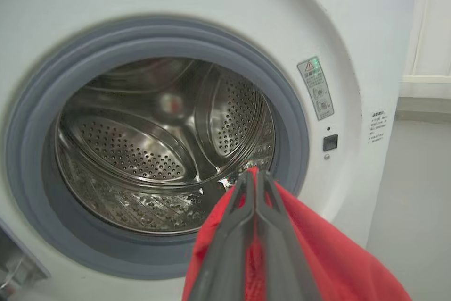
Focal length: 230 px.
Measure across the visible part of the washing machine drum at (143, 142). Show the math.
Real size ≈ 31.1 cm
Endpoints: (30, 223), (265, 55)
Apparent size = sqrt((265 - 30)^2 + (223 - 55)^2) = 289 px
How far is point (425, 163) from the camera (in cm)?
105.0
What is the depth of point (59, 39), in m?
0.184
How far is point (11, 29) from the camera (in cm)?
16.9
